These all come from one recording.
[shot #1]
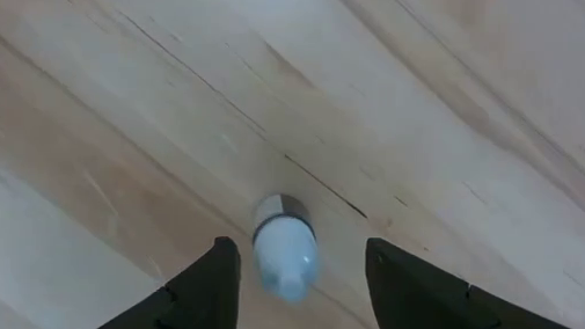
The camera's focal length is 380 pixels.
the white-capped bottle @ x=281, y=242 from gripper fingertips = 11 millimeters
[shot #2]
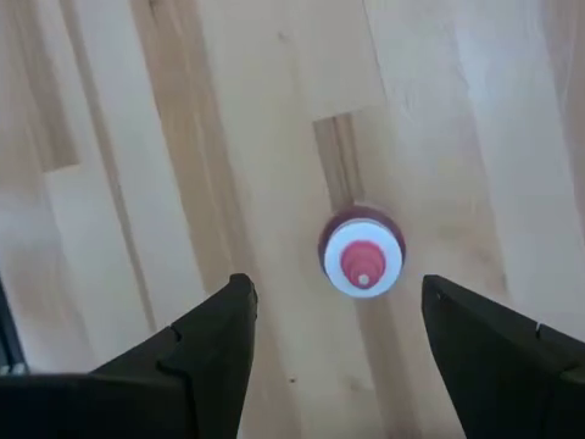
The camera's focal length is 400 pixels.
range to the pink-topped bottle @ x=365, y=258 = 137 millimeters
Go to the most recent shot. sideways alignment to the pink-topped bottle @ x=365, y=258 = Right 11 millimeters
